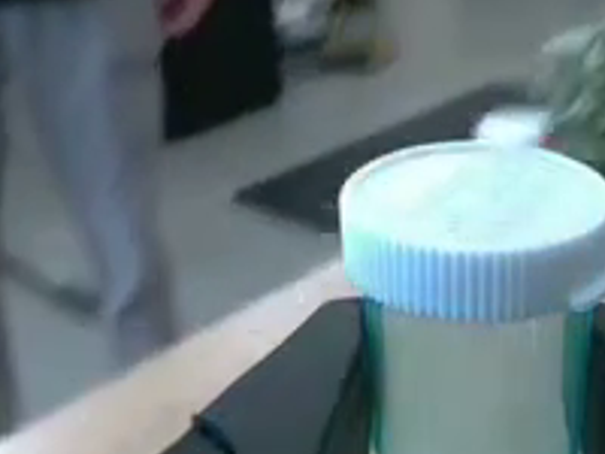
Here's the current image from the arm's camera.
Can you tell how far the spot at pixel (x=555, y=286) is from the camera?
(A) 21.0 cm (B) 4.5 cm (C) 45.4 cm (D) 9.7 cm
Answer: (D)
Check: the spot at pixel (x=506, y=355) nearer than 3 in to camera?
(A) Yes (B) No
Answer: (B)
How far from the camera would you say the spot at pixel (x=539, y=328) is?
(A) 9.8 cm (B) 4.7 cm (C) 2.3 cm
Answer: (A)
